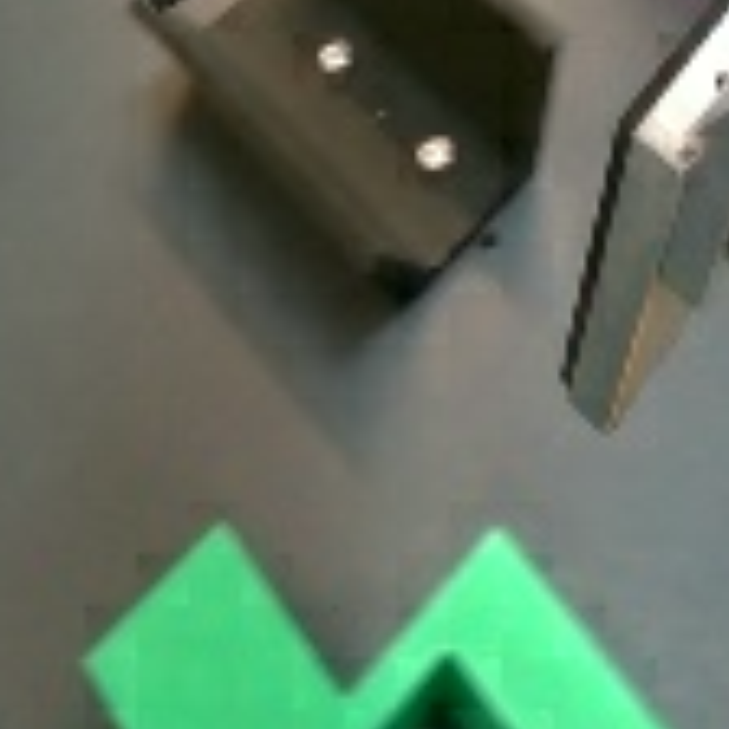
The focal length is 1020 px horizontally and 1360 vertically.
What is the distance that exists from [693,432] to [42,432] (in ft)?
0.674

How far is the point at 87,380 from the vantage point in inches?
12.89

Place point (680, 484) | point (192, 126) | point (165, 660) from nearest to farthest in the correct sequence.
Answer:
point (165, 660)
point (680, 484)
point (192, 126)

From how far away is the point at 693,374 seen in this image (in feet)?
1.087

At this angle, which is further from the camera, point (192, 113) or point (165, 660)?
point (192, 113)

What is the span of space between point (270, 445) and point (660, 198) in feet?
0.712

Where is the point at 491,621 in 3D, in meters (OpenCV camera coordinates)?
(0.032, 0.050, 0.264)

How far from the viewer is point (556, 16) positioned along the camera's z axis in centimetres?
39.9

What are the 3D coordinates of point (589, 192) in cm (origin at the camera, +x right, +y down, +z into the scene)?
(7.9, -4.6, 36.3)

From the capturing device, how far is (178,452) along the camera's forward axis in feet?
1.040

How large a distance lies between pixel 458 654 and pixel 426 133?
6.20 inches

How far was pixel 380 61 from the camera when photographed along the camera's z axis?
1.247 ft

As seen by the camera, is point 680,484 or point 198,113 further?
point 198,113

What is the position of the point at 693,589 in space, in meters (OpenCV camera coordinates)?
(0.096, 0.049, 0.301)

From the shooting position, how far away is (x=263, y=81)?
0.375 metres

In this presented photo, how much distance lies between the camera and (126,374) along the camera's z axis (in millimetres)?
328

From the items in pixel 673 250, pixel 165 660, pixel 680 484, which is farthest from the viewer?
pixel 680 484

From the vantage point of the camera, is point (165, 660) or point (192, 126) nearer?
point (165, 660)

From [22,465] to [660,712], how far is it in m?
0.197

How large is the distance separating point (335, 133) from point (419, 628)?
0.155 meters

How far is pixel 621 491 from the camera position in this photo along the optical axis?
313 millimetres

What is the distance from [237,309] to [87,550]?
0.078 m

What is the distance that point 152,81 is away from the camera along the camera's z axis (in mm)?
382
